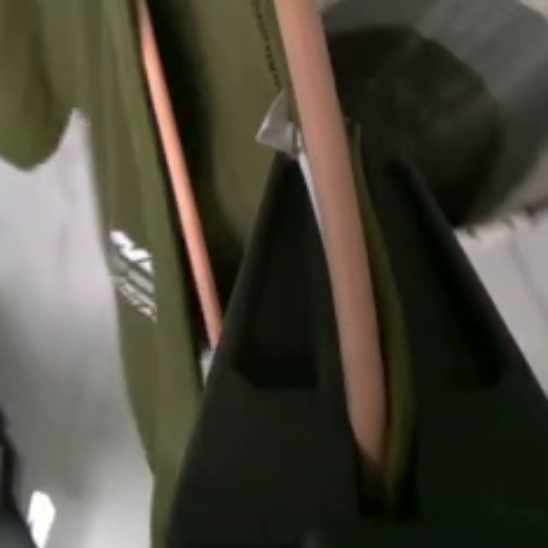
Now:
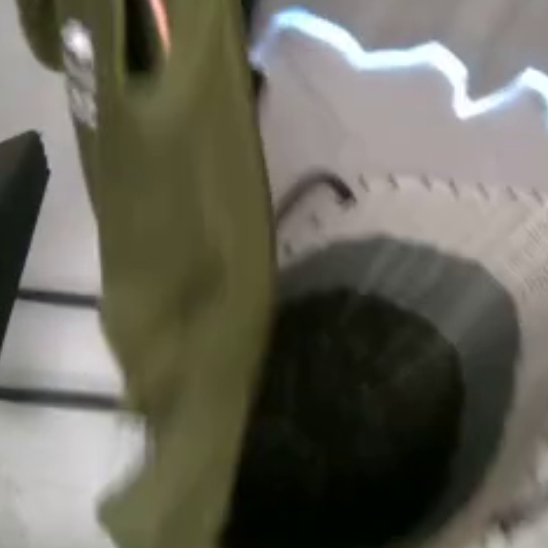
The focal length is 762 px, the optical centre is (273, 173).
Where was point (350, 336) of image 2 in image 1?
[399, 80]
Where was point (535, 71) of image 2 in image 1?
out of view
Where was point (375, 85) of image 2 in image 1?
out of view
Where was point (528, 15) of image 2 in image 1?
out of view
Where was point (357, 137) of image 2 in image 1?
out of view
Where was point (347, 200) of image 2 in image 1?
out of view
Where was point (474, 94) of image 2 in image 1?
out of view
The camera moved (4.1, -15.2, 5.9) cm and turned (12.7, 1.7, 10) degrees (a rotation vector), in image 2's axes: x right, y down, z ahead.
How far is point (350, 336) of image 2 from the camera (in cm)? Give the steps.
Same point in image 1: (399, 80)
Lens distortion: small
Corrected for the turn = (399, 80) rotated by (-12.7, -1.7, -10) degrees = (372, 230)
Disparity in y = 230 - 336 = -106 px
Pixels from centre = 230 - 173 = 57 px
Depth = (focal length · move down - pixels from centre · move ahead) / disparity = (762 · (-15.2) - 57 · 5.9) / (-106) = (-11582.4 - 336.3) / (-106) = -11918.7 / (-106) = 112.4 cm
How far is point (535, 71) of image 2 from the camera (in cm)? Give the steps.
Same point in image 1: out of view, so can't triangulate
Estimated depth ≈ 139.2 cm
